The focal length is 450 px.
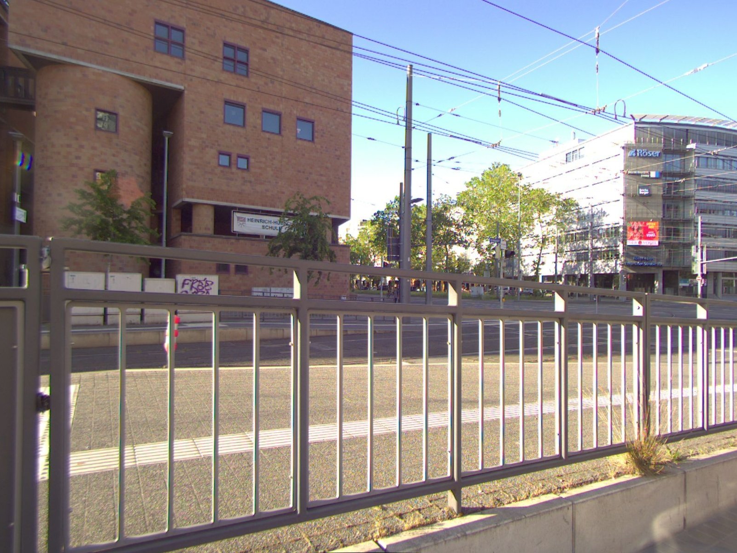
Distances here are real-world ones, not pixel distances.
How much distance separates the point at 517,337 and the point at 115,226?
19.0m

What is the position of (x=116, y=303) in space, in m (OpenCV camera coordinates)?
(-6.84, 0.70, 12.28)

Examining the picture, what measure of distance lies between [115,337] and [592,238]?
7401cm

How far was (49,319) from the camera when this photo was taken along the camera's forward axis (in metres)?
11.5

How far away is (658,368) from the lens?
664cm

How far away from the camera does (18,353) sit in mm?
8461

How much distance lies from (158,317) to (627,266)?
69300 mm

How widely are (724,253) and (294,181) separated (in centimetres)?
6869

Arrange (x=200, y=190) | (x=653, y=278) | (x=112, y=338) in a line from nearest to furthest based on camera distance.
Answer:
(x=112, y=338)
(x=200, y=190)
(x=653, y=278)

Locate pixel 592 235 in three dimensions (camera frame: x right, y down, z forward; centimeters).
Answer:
(3530, -621, 7177)

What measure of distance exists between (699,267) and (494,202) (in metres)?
29.2

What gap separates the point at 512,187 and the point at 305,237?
157 feet

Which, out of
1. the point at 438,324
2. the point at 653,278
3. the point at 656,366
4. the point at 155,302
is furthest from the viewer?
the point at 653,278

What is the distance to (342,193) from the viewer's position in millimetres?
34350

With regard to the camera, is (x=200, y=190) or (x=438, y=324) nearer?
(x=438, y=324)

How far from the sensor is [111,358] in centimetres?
796

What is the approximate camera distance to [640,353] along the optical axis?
9.45 m

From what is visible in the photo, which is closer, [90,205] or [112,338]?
[112,338]

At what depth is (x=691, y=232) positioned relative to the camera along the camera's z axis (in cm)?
6624

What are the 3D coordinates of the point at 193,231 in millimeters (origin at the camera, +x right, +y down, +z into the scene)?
(-10884, -2701, 28223)

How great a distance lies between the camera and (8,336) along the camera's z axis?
29.2 feet

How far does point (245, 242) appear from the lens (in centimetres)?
3014
